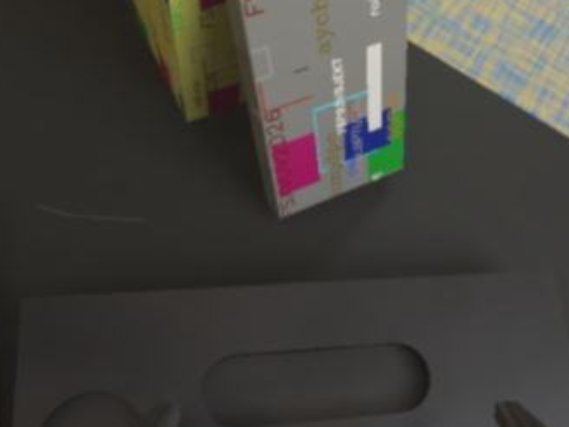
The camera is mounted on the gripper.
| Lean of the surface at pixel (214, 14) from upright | 0° |
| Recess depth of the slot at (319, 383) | 0.6 centimeters |
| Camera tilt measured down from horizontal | 67° |
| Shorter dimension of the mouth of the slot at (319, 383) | 2.0 centimeters |
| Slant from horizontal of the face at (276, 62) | 62° |
